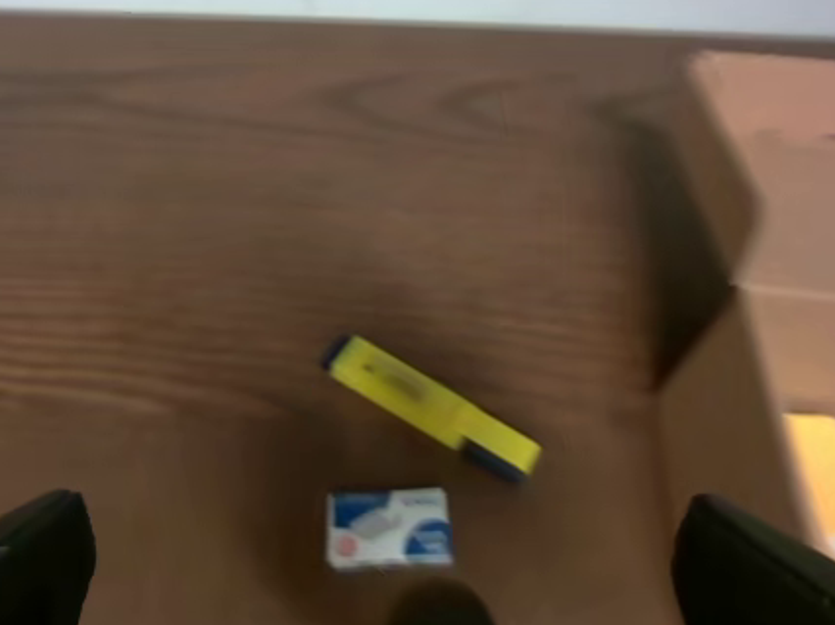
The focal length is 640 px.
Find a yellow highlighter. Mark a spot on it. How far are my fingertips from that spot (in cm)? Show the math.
Where the fingertips would meet: pixel (373, 527), depth ~ 9.5 cm
Yellow highlighter: pixel (359, 363), depth ~ 32.7 cm
Ahead = object depth - fingertip depth = 32.7 - 9.5 = 23.2 cm
Right of the fingertips ~ -0.9 cm
Down from the fingertips ~ -0.3 cm
Distance = sqrt(ahead**2 + right**2 + down**2) = sqrt(23.2**2 + (-0.9)**2 + (-0.3)**2) = 23.2 cm
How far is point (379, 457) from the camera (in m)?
0.31
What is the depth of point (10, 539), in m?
0.08
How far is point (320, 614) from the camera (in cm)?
27.3
